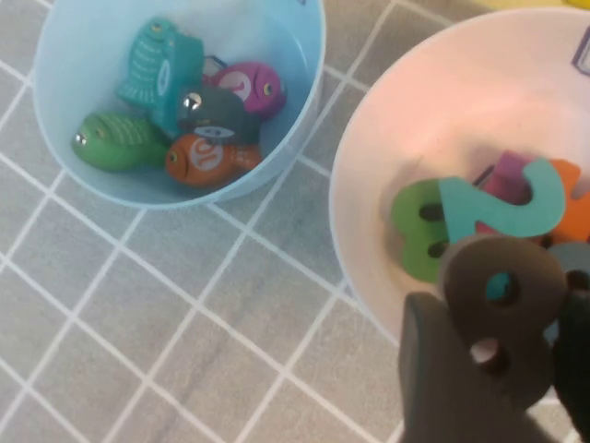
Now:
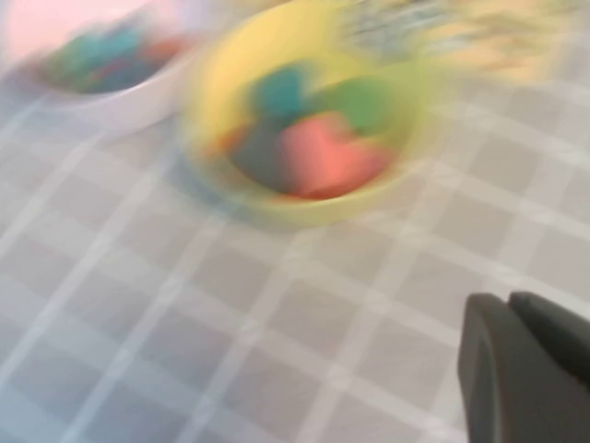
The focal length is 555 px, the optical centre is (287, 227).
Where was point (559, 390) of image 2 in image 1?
on the gripper
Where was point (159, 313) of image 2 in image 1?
out of view
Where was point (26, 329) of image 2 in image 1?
out of view
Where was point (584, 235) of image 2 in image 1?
out of view
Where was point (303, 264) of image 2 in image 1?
out of view
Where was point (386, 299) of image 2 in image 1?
out of view
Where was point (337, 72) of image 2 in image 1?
out of view
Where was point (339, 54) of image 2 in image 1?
out of view
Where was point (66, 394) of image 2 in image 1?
out of view
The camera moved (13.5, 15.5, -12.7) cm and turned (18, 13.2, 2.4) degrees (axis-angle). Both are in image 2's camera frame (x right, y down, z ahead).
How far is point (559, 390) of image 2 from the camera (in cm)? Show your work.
In image 1: it moves with the camera, so can't triangulate
Estimated depth ≈ 7.6 cm
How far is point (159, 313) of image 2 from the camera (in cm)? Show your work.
In image 1: out of view, so can't triangulate
Estimated depth ≈ 27.4 cm
